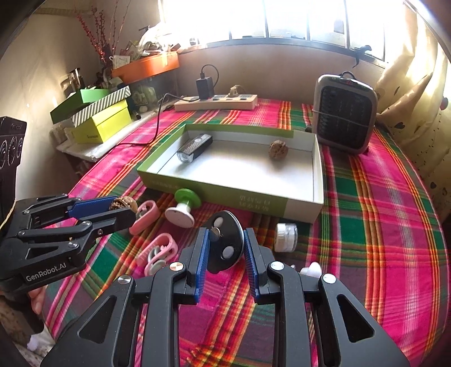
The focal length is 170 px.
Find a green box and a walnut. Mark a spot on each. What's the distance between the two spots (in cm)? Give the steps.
Green box: at (235, 172), depth ≈ 24.7 cm
Walnut: at (278, 148), depth ≈ 23.9 cm
Difference in the image plane ≈ 7.1 cm
Depth difference = 24.7 − 23.9 = 0.8 cm
Total distance = √(difference in the image plane² + depth difference²) = √(7.1² + 0.8²) = 7.1 cm
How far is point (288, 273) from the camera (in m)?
0.071
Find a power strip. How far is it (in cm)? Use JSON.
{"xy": [245, 101], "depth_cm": 41.8}
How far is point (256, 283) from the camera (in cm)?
7.1
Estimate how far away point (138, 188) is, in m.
0.252
